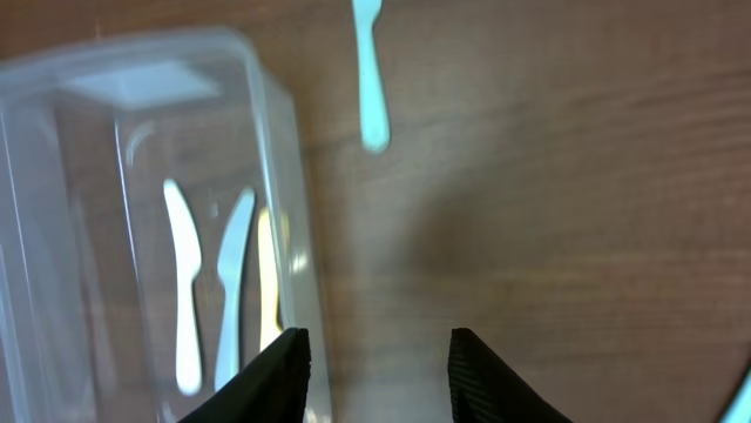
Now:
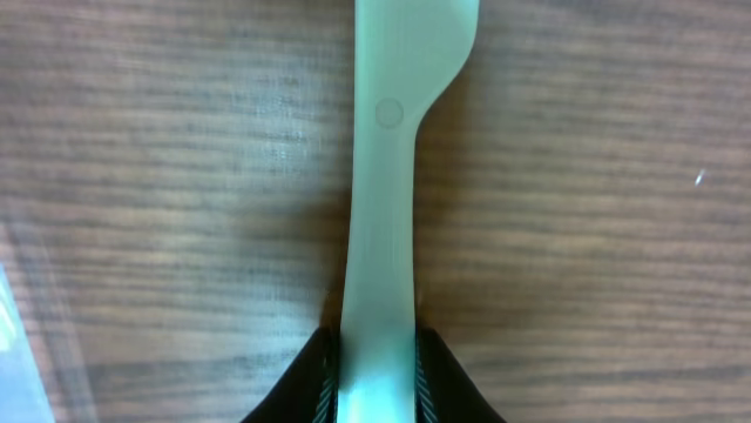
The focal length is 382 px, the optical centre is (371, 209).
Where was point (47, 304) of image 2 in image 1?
[291, 120]
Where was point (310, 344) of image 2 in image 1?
on the gripper
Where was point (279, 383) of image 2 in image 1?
on the gripper
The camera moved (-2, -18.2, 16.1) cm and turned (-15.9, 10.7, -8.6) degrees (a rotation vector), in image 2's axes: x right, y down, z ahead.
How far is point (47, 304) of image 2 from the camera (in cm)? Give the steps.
Match in image 1: (291, 120)
Lens distortion: small
Without the rotation = (291, 120) rotated by (15.9, -10.7, 8.6) degrees = (223, -32)
Shift in y = -32 - 304 = -336 px
Pixels from centre = -32 - 209 = -241 px
Depth = (focal length * move down - pixels from centre * move ahead) / shift = (382 * (-18.2) - (-241) * 16.1) / (-336) = (-6952.4 - (-3880.1)) / (-336) = -3072.3 / (-336) = 9.1 cm
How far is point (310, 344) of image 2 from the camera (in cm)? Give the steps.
Match in image 1: it moves with the camera, so can't triangulate
Depth by eye ≈ 8.2 cm
